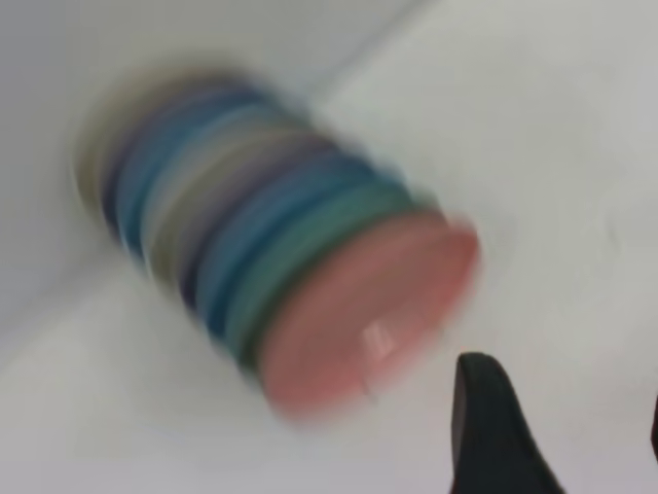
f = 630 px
Q1. Estimate the distance from the camera to the pale table @ 535,135. Measure in cm. Answer in JSON.
A1. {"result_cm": 61.7}

Q2. Compute the depth of the spot at pixel 547,312 in camera coordinates. Measure in cm. Answer in JSON.
A2. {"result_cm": 54.3}

Q3. How much further from the lens than the spot at pixel 265,339 is the spot at pixel 509,121, in cm? Answer in JSON.
A3. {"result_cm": 23.2}

Q4. What's the as-the-crow-flies distance from the pale table @ 535,135 to the spot at pixel 22,324, in cm? Answer in JSON.
A4. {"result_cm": 53.3}

Q5. Checking: how far is the spot at pixel 265,339 from the spot at pixel 547,312, in cm? Answer in JSON.
A5. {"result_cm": 26.9}

Q6. Range to the spot at pixel 24,84, in cm? Answer in JSON.
A6. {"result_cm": 44.0}

Q7. Pick the farther one: the spot at pixel 22,324 or the spot at pixel 584,342. Answer in JSON.
A7. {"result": "spot at pixel 22,324"}

